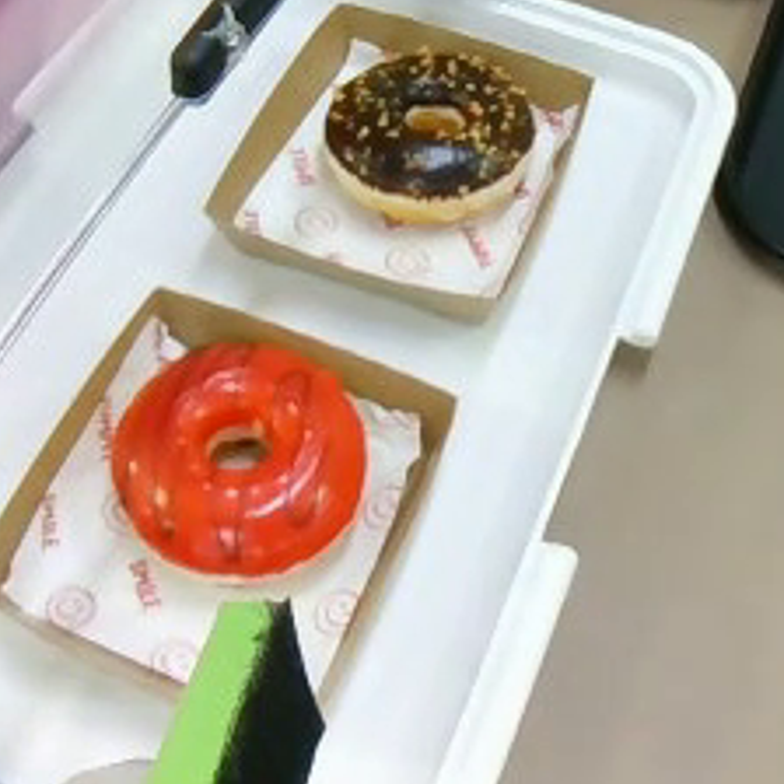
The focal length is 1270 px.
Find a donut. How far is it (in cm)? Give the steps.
Position in the image: (239, 453)
Endpoints: (113, 462), (362, 462)
Size in the image = 362 − 113 = 249 px
Physical size ≈ 8.9 cm
Distance from the camera = focal length × physical size ÷ size in the image = 1270 × 8.9 ÷ 249 = 45.4 cm
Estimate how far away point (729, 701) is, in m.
0.438
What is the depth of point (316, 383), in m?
0.457
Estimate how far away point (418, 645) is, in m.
0.432
